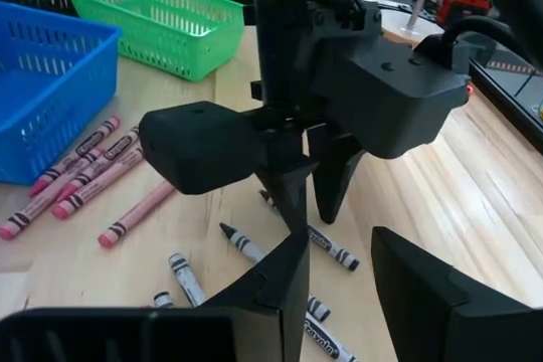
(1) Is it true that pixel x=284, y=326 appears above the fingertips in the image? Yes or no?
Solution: No.
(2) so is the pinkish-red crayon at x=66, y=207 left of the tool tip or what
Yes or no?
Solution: yes
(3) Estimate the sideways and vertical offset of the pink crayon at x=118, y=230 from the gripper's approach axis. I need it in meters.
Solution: Move 0.131m to the left and 0.042m down.
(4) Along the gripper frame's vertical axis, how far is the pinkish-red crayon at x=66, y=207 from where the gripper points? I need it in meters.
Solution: It's 0.030m down in the gripper's frame.
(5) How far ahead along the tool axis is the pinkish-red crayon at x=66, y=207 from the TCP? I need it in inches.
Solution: 3.5in more.
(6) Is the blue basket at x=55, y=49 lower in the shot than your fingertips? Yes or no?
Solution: No.
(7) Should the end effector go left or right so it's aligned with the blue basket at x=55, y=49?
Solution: Left for the blue basket at x=55, y=49.
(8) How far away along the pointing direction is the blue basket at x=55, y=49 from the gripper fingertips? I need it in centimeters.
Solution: It's 20.6cm.
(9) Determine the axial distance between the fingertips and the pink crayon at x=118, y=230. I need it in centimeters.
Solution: 8.0cm more.
